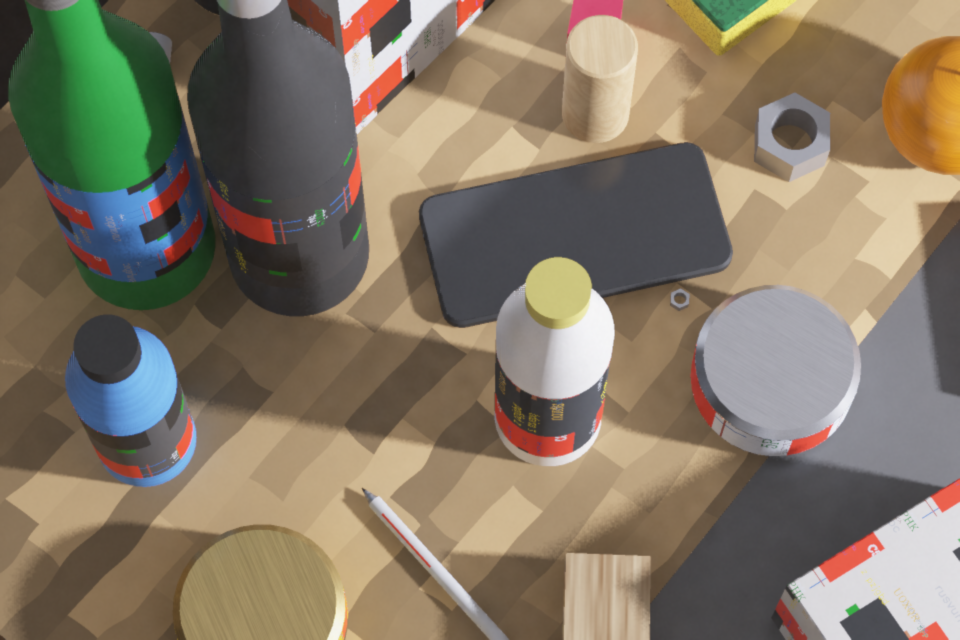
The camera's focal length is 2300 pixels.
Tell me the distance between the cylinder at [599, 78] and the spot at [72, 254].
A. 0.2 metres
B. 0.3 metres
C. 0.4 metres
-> B. 0.3 metres
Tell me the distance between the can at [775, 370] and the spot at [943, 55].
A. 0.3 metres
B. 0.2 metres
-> B. 0.2 metres
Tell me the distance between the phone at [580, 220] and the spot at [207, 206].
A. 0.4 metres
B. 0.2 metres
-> B. 0.2 metres
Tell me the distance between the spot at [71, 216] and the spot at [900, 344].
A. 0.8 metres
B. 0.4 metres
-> B. 0.4 metres
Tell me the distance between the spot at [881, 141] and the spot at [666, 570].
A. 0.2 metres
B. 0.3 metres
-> B. 0.3 metres
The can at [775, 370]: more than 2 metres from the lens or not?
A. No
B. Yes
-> A. No
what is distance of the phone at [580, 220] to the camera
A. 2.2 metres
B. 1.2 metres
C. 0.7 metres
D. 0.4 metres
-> B. 1.2 metres
